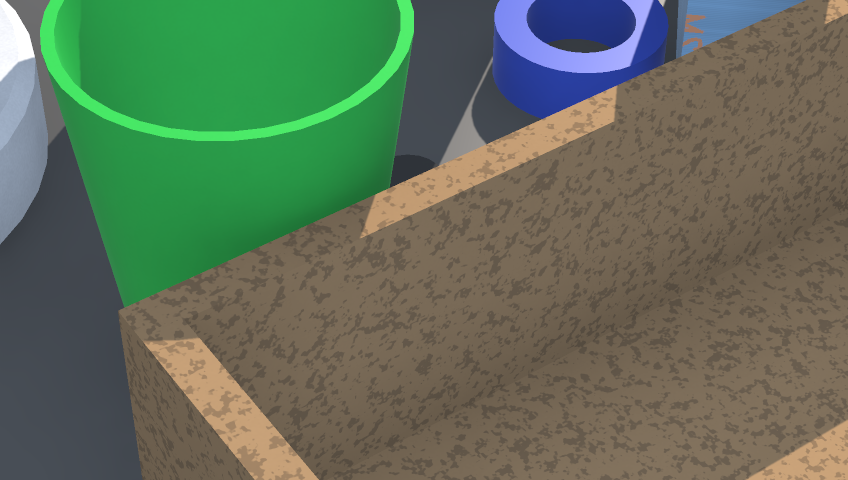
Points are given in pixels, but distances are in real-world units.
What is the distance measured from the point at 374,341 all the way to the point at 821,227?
149 mm

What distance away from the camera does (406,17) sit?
1.354 feet

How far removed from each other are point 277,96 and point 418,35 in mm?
118

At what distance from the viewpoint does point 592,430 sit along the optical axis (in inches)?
17.90

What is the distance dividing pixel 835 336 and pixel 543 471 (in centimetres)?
8.9

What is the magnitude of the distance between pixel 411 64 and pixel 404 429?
0.151 metres

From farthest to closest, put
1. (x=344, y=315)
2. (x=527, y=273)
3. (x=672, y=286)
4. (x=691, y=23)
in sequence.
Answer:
(x=691, y=23) → (x=672, y=286) → (x=527, y=273) → (x=344, y=315)

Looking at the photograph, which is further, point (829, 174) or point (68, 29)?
point (829, 174)

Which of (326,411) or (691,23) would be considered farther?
(691,23)

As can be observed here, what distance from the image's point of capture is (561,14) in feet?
1.860

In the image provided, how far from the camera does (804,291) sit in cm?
49.0

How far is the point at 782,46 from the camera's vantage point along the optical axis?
45.0 cm

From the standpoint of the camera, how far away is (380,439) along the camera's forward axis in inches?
17.57

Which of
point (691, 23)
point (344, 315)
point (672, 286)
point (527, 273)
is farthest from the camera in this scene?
point (691, 23)

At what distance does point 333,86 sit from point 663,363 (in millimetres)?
108

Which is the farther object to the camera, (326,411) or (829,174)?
(829,174)

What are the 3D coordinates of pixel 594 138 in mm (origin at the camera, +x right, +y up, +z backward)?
(39, 23, -427)

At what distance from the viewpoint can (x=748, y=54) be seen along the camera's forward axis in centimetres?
44.6

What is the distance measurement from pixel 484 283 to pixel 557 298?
0.094ft

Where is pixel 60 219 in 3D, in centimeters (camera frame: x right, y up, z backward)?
(-9.9, 0.6, -51.3)

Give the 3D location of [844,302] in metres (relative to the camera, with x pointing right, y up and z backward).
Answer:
(0.109, -0.016, -0.487)

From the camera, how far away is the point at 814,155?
48.8cm

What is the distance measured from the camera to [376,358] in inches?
16.79
